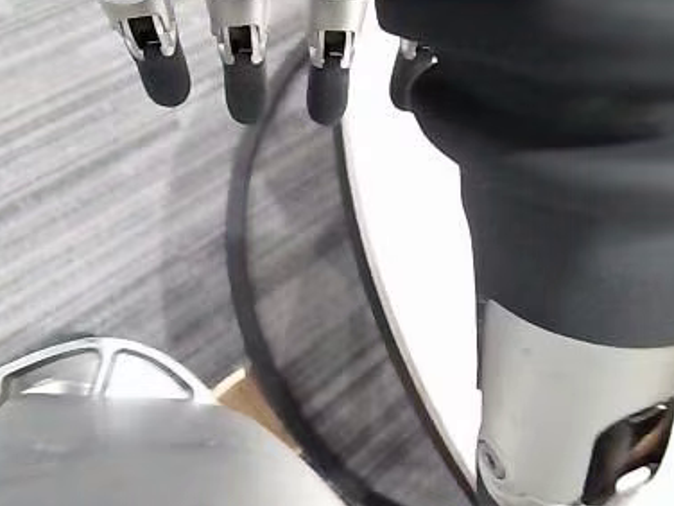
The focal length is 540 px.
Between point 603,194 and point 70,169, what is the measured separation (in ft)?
1.934

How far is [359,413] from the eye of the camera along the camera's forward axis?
0.618 metres

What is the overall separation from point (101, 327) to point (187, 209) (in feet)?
0.506

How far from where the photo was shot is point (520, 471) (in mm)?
93

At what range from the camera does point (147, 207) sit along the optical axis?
577 millimetres

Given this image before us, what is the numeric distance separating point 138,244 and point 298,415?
25.3 centimetres

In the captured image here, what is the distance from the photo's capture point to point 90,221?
1.816ft

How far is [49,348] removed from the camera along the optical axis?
517mm

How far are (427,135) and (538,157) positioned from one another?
17 millimetres

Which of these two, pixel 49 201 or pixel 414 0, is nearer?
pixel 414 0

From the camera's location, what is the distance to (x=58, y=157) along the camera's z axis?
0.554m

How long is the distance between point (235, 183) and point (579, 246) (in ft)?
1.887

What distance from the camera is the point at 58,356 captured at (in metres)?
0.520

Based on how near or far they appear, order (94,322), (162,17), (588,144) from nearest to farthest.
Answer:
1. (588,144)
2. (162,17)
3. (94,322)

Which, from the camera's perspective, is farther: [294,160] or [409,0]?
[294,160]

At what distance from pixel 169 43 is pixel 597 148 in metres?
0.130

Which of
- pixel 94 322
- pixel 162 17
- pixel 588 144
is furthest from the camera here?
pixel 94 322

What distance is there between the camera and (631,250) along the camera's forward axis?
0.064 meters

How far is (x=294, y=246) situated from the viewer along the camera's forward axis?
0.628 meters

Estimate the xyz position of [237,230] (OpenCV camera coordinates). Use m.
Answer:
(-0.113, -0.025, 0.608)

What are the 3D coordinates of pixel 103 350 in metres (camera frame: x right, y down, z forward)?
(-0.237, 0.099, 0.536)

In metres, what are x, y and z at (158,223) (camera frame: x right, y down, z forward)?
(-0.195, -0.032, 0.578)
